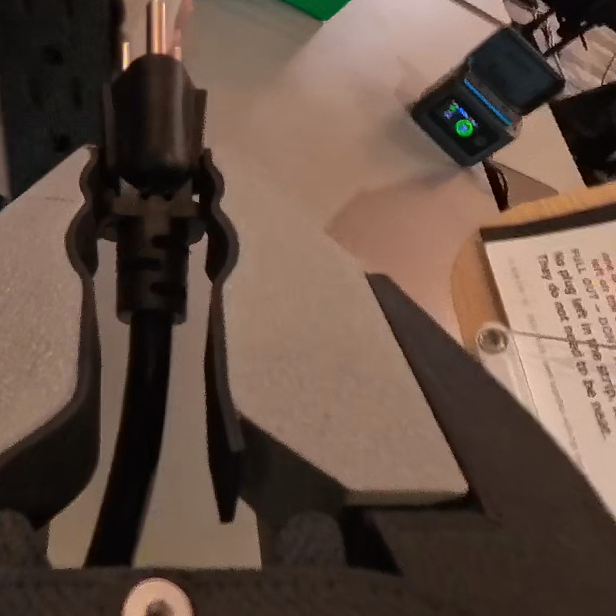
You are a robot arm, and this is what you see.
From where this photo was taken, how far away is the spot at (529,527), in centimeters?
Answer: 7
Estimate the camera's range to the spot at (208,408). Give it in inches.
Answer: 3
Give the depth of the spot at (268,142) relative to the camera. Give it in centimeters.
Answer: 41
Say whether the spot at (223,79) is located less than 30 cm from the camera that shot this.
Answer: no
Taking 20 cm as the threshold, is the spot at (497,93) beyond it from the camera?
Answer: yes
